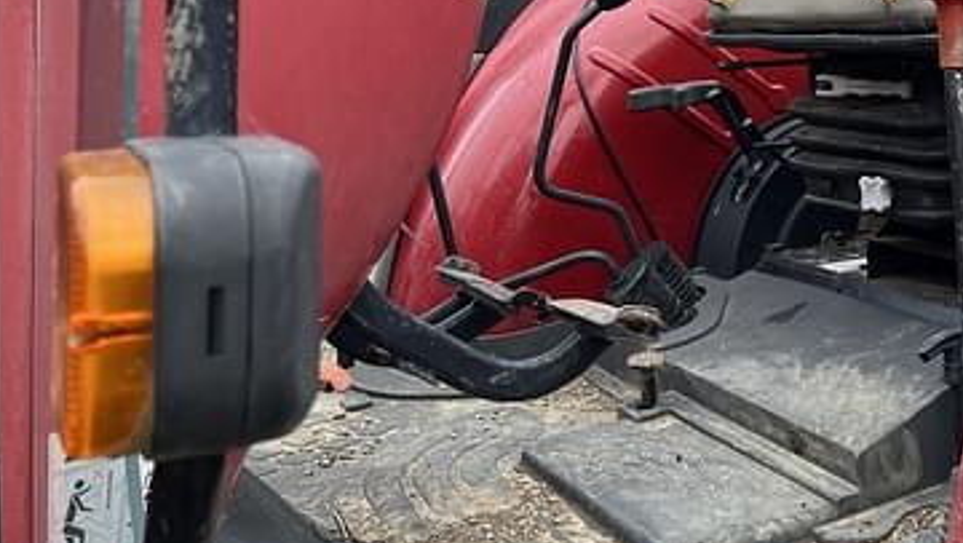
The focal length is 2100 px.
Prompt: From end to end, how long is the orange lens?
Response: approximately 0.152 meters

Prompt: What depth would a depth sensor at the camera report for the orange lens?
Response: approximately 1.050 meters

